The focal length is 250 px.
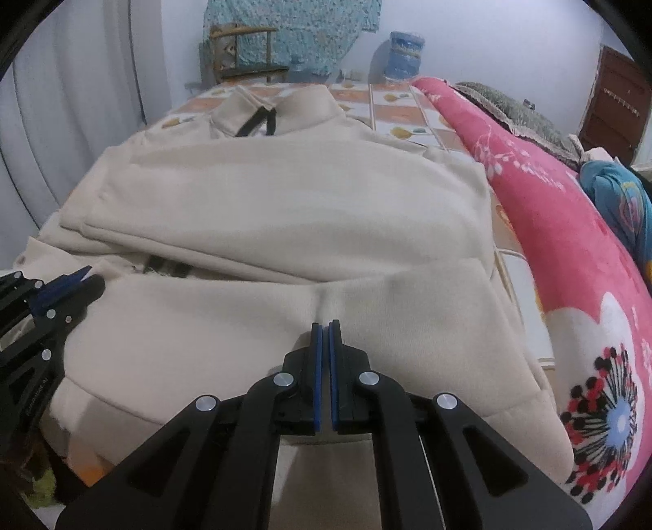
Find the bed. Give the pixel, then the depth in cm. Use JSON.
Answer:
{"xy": [412, 106], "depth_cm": 40.3}

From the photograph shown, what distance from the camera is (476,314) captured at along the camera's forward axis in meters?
0.110

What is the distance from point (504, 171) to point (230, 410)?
1.182 feet

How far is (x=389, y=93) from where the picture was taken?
1.469 feet

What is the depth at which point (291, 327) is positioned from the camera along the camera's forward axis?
0.124m

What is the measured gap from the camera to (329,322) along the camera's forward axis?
0.120m

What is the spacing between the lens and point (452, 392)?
0.090 m

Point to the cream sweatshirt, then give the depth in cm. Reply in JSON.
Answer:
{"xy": [285, 212], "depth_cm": 16.1}

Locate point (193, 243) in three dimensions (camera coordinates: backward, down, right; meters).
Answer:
(-0.146, -0.016, -0.084)

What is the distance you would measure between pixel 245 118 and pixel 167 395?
11.80 inches

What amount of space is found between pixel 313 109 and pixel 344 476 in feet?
1.105

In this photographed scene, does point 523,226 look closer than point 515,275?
No

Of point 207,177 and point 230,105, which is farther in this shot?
point 230,105

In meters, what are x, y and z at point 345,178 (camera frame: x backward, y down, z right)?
(-0.190, -0.071, 0.017)

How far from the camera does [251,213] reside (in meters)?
0.163

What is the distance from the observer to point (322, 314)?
0.128 m

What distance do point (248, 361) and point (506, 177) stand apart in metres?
0.333

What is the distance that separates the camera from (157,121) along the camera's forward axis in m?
0.347

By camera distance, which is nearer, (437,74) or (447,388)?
(447,388)

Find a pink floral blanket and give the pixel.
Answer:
(571, 261)
